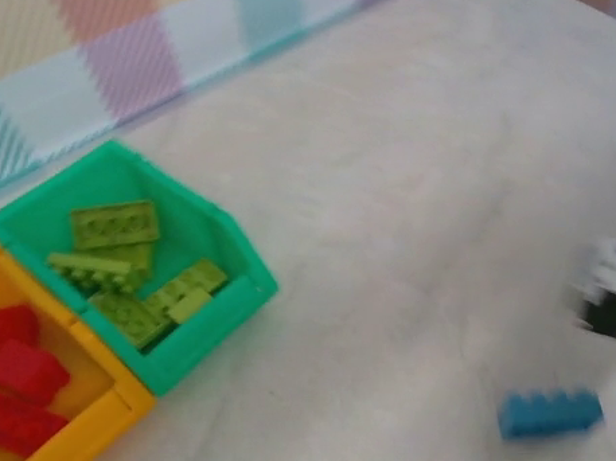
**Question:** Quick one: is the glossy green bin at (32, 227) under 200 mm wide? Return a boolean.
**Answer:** true

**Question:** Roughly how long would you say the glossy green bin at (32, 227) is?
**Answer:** 184 mm

